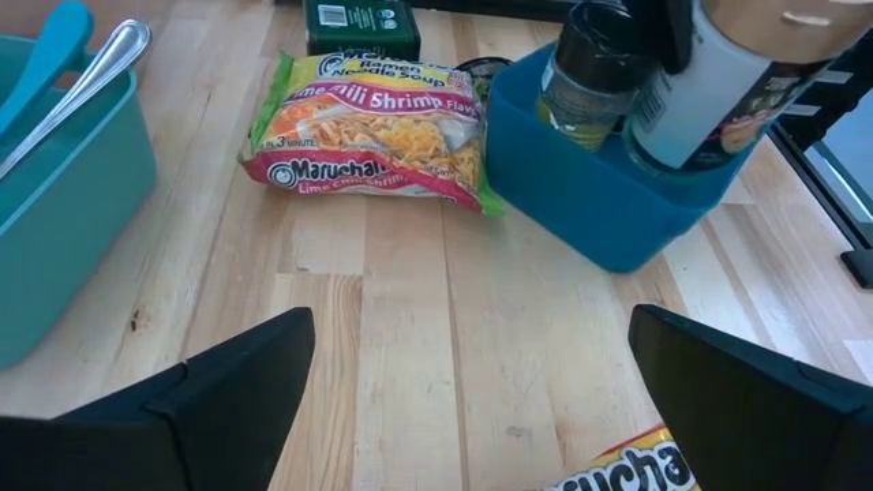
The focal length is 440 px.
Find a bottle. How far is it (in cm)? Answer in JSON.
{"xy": [589, 75], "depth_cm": 20.2}
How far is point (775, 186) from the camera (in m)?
0.318
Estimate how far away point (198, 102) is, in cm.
29.3
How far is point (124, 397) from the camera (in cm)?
6.2
